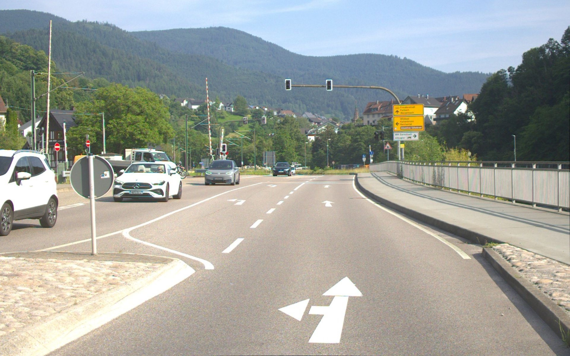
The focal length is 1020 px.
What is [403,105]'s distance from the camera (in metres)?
72.9

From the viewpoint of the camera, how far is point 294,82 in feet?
242

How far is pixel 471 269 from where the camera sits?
14.3m

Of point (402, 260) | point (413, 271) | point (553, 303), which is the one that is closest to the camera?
point (553, 303)

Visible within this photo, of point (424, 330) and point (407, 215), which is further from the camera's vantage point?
point (407, 215)

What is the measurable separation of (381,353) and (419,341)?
2.39 ft

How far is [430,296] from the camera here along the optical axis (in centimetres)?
1142

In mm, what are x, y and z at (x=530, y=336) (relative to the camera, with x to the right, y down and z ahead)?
(2166, 1408, 8891)

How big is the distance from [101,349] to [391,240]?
38.3 ft

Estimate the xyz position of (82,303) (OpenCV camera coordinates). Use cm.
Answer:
(-184, 118, 934)

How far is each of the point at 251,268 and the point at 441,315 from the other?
14.6ft

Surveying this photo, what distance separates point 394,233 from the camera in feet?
68.3

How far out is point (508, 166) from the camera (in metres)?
30.5

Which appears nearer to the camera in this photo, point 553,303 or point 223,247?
point 553,303

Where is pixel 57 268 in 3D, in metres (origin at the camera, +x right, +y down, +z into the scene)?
(-2.65, 1.09, 11.97)

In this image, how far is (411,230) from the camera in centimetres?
2175

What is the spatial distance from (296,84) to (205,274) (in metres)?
61.1

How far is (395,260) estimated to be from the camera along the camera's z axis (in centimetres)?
1538

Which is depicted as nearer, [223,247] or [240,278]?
[240,278]

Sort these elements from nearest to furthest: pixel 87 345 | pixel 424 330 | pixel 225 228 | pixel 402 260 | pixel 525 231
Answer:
pixel 87 345 < pixel 424 330 < pixel 402 260 < pixel 525 231 < pixel 225 228

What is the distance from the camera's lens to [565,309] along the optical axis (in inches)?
374

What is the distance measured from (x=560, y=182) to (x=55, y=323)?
742 inches

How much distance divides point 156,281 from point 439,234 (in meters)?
10.4
